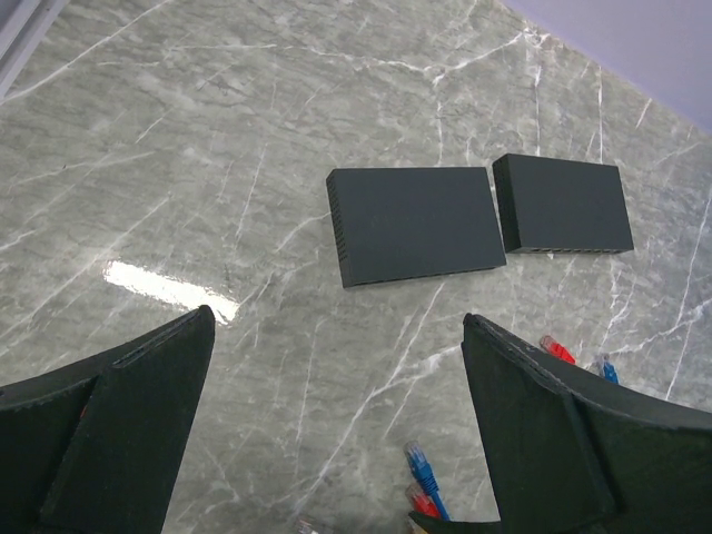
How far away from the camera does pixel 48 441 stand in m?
0.070

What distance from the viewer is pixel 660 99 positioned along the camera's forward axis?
1.937 ft

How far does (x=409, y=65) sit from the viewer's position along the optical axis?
45.4 centimetres

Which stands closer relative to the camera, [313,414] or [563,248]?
[313,414]

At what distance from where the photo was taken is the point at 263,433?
1.087 ft

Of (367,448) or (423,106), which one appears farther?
(423,106)

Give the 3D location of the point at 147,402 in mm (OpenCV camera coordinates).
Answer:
(-49, 31, 103)

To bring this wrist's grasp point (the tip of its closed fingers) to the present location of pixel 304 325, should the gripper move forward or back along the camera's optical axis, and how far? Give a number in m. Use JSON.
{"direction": "forward", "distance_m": 0.210}

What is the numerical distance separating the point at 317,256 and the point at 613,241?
0.328 meters

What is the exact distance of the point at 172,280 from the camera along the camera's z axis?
33.1 cm

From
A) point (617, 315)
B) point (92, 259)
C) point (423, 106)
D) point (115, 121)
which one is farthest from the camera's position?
point (617, 315)

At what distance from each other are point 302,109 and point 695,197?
538 millimetres

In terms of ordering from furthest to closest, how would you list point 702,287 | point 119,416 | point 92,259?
point 702,287, point 92,259, point 119,416

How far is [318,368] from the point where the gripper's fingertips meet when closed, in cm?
21.8

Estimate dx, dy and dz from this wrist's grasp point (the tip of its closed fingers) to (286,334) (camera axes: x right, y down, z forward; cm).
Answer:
(-4.9, 3.5, 20.4)

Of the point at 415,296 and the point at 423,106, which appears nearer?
the point at 415,296

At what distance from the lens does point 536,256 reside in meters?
0.460

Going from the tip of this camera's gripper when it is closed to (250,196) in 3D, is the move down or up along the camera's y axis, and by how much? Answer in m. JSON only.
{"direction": "up", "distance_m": 0.079}

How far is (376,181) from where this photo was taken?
383mm

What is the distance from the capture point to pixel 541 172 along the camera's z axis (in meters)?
0.452

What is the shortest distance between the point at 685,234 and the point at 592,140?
0.178 m

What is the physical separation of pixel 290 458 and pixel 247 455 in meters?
0.033

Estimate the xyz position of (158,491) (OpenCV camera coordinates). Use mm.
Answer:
(-50, 56, 110)

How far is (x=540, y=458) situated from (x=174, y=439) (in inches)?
3.65

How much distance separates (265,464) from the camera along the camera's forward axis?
328mm

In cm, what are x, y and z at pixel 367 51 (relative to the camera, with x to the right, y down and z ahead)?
(1.3, -22.1, 43.8)

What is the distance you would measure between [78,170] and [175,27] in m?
0.153
